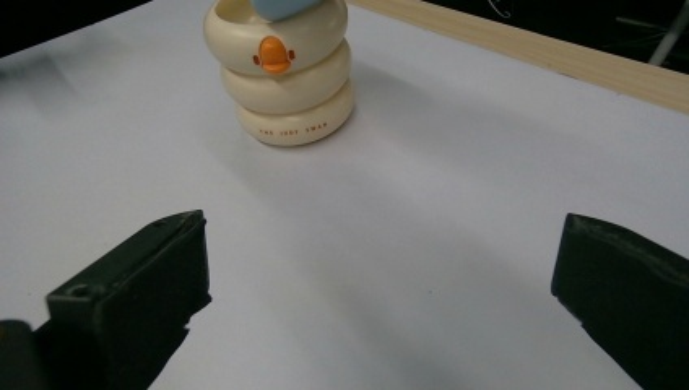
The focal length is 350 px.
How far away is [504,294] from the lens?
0.632ft

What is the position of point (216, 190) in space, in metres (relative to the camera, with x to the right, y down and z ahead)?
(-0.097, -0.003, 0.270)

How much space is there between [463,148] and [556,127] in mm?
75

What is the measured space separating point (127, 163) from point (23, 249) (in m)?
0.10

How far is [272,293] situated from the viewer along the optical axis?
0.21 metres

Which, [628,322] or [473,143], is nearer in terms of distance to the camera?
[628,322]

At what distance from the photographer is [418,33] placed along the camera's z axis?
1.274ft

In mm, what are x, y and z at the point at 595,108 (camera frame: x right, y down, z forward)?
(201, -70, 280)

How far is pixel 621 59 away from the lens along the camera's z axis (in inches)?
13.87

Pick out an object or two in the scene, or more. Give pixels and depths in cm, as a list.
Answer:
- orange duck bill (273, 54): 21.9 cm

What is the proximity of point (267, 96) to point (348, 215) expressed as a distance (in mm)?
101

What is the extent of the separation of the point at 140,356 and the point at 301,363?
13.4 centimetres

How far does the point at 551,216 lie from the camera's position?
0.22 metres

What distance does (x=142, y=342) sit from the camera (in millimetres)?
64

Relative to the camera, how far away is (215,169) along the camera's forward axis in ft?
0.94

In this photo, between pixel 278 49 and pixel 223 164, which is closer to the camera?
pixel 278 49

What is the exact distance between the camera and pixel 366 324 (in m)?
0.19

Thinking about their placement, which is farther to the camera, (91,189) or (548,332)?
(91,189)
